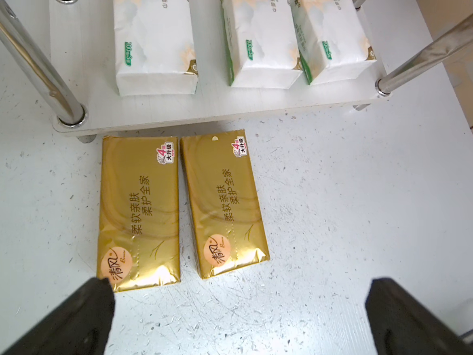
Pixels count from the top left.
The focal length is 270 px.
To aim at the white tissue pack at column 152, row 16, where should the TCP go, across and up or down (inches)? left 4.0 inches / up 2.5 inches
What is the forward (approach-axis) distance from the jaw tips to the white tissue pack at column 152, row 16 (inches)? roughly 10.6 inches
